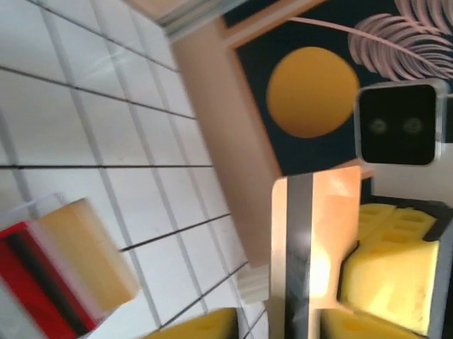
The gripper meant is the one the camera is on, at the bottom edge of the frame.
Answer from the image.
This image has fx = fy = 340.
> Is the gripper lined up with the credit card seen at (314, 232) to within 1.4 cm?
No
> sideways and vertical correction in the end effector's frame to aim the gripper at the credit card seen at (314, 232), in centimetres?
Move 1.0 cm to the right and 2.3 cm up.
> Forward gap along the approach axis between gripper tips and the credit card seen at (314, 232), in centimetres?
About 1.1 cm along the axis.
